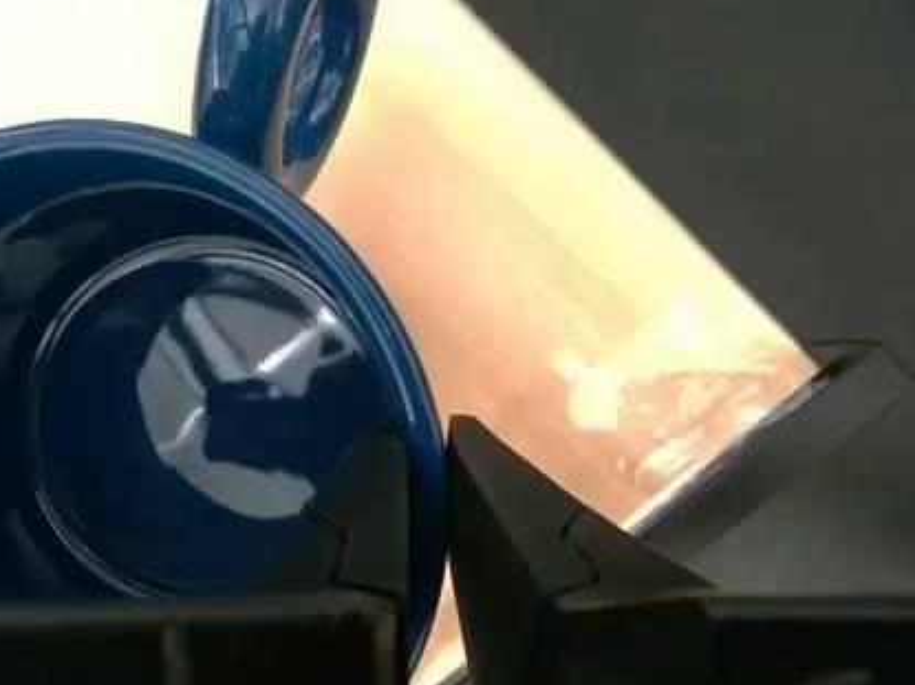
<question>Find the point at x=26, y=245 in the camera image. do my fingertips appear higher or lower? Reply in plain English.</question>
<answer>The fingertips are lower in the camera image.</answer>
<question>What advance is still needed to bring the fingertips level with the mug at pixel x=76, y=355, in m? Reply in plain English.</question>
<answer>In the pointing direction, the distance still to close between the jaws and the mug at pixel x=76, y=355 is 0.046 metres.</answer>
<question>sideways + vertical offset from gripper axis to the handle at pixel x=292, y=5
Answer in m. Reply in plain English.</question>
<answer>To center the handle at pixel x=292, y=5 on the tool axis, the gripper moves 0.021 metres to the left and 0.066 metres up.</answer>
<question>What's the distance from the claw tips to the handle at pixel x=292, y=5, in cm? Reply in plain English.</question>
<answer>The straight-line distance between the gripper tips and the handle at pixel x=292, y=5 is 7.4 centimetres.</answer>
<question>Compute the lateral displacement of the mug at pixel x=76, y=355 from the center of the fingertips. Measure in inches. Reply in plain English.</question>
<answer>In the left-right direction, the mug at pixel x=76, y=355 is displaced from the claw by 2.8 inches to the left.</answer>
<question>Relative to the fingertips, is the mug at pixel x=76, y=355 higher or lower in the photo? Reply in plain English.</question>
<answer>The mug at pixel x=76, y=355 is higher in the photo.</answer>
